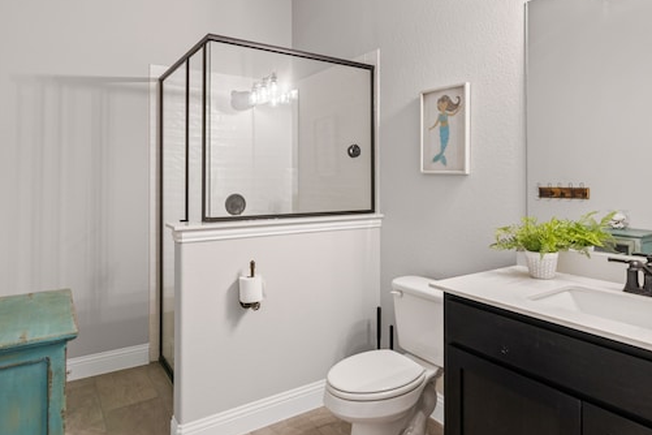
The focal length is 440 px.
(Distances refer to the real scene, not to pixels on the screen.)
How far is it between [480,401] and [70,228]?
8.50ft

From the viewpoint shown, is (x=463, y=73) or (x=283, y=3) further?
(x=283, y=3)

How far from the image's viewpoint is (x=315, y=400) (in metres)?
2.49

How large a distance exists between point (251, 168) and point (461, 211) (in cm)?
109

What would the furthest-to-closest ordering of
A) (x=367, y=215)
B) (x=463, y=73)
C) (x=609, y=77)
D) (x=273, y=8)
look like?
(x=273, y=8) → (x=367, y=215) → (x=463, y=73) → (x=609, y=77)

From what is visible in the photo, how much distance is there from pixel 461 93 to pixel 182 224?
58.9 inches

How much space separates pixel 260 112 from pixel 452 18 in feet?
3.59

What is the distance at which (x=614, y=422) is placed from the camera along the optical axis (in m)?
1.07

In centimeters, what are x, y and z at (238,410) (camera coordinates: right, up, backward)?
(-44, -98, -224)

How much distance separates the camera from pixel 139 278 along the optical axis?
3.04m

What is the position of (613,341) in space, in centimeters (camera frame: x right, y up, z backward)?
(71, -31, -109)

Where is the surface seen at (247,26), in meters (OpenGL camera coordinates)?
(-0.59, 1.45, -3.36)

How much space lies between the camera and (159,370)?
118 inches

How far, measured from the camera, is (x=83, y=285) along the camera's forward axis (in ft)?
9.42

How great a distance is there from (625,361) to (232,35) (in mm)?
3164

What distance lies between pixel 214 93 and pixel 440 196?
1.26m

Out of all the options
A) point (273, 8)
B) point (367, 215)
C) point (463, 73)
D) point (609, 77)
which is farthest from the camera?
point (273, 8)

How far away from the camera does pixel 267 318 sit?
2.32m

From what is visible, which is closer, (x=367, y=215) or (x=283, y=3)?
(x=367, y=215)

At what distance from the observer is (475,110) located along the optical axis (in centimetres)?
210

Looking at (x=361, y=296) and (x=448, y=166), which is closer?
(x=448, y=166)

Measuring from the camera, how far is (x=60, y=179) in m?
2.77

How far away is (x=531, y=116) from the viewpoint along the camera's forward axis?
6.10 ft
